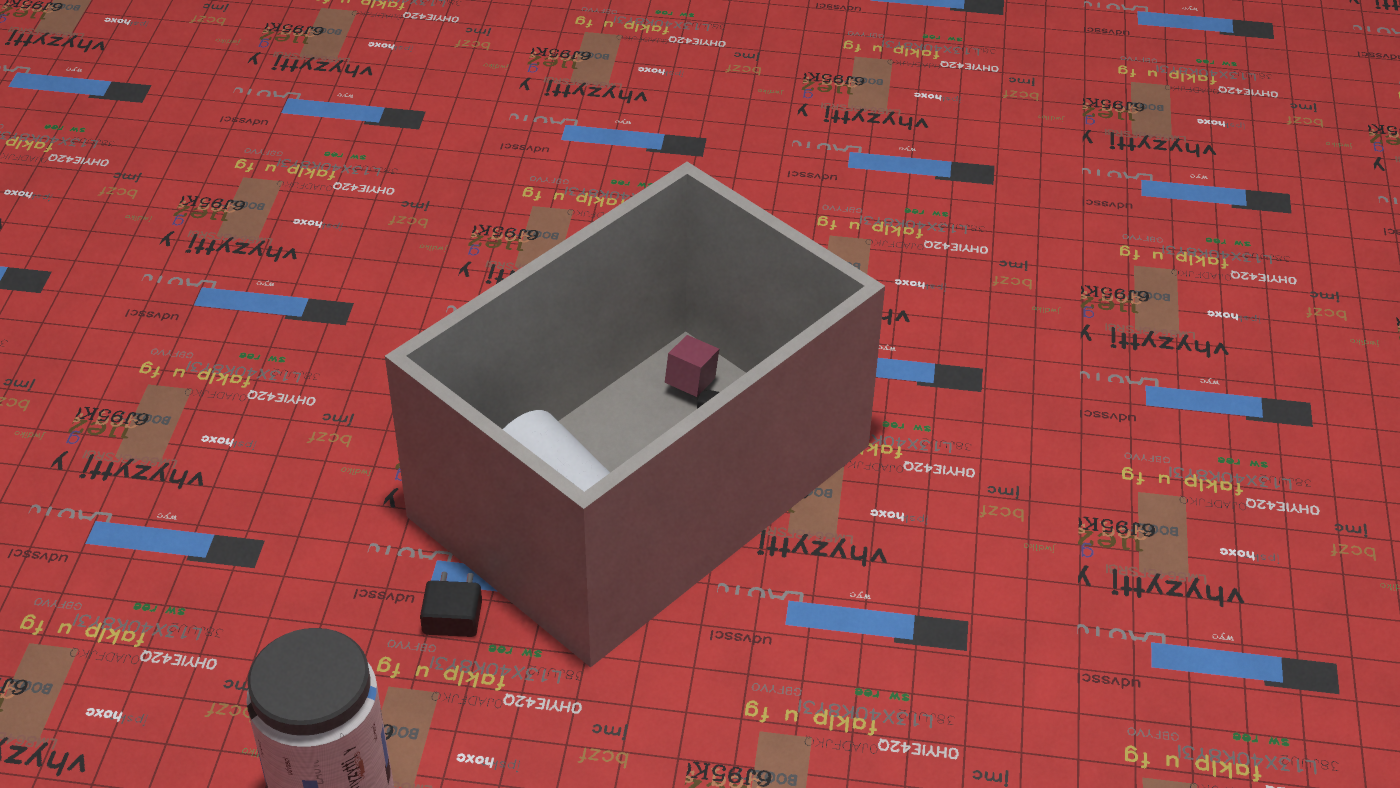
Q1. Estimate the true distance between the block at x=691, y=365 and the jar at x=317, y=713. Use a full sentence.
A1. The segment joining the block at x=691, y=365 and the jar at x=317, y=713 has a length of 0.47 meters.

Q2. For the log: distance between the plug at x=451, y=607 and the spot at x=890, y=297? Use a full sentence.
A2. A straight line from the plug at x=451, y=607 to the spot at x=890, y=297 would be 0.49 meters long.

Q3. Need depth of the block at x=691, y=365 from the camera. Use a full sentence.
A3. Looking through the camera, the block at x=691, y=365 is about 1.59 meters away.

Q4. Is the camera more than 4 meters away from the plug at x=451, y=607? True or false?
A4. False.

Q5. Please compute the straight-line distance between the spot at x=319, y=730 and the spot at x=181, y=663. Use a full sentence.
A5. The actual distance between the spot at x=319, y=730 and the spot at x=181, y=663 is close to 0.24 meters.

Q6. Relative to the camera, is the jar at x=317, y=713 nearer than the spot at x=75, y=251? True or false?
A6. True.

